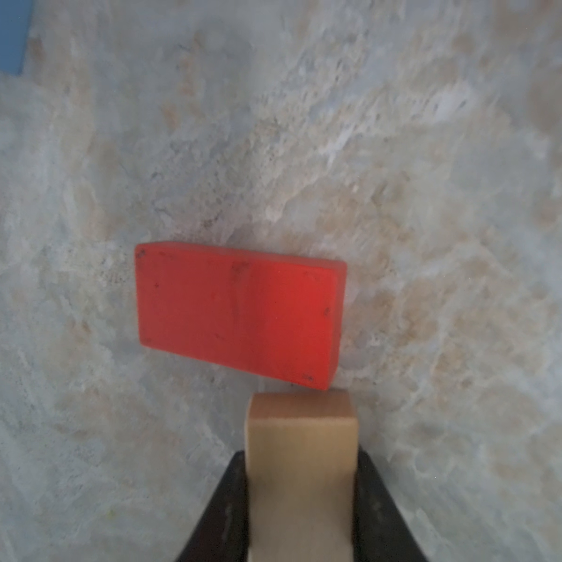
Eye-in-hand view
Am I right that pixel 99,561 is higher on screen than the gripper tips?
No.
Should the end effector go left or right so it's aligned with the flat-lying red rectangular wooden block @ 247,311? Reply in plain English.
Horizontally, the flat-lying red rectangular wooden block @ 247,311 is offset from the gripper to the left.
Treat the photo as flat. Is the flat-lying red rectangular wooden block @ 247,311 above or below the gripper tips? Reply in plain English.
The flat-lying red rectangular wooden block @ 247,311 appears above the gripper tips in the photo.
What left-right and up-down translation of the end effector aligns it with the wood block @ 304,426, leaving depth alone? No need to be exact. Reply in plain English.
The end effector points straight at the wood block @ 304,426 after shifting 0 cm right and 2 cm up.
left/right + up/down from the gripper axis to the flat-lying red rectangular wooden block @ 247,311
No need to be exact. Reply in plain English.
To center the flat-lying red rectangular wooden block @ 247,311 on the tool axis, the gripper moves 1 cm left and 4 cm up.
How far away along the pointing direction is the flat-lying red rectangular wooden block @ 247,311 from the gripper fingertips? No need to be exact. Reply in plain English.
For the fingertips to be even with the flat-lying red rectangular wooden block @ 247,311, the arm must advance 1 cm.
